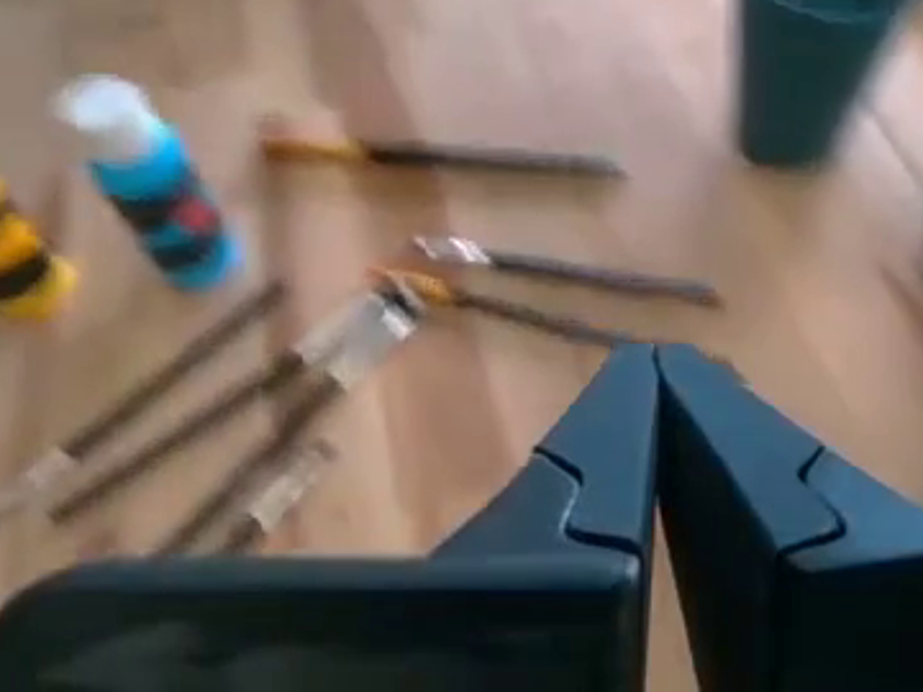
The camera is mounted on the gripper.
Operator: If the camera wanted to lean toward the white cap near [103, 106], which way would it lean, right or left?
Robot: Left
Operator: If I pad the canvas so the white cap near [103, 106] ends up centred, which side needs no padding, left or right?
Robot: Right
